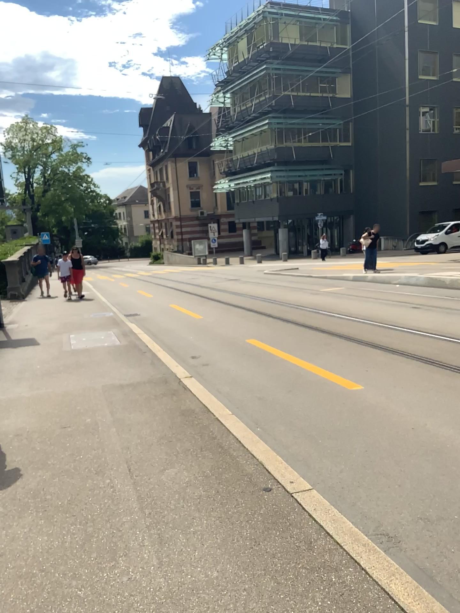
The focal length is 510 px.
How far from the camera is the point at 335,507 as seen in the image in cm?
287

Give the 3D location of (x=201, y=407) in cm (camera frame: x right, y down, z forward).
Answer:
(-24, 94, 448)

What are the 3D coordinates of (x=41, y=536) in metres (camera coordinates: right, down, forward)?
(-0.96, 1.21, 2.61)

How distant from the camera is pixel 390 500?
2.91m

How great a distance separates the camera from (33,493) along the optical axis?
3061mm

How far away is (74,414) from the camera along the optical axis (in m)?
4.49

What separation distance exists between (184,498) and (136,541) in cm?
46

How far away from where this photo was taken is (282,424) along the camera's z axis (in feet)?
13.6

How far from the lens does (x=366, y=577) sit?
2.19 meters

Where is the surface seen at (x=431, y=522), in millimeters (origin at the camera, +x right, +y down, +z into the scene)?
(1061, 1167, 2686)

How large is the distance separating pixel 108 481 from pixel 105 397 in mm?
1791

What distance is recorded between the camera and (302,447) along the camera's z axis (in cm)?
366

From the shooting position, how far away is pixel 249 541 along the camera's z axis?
2475 mm

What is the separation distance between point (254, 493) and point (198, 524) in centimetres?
43

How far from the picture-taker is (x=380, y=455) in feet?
11.4
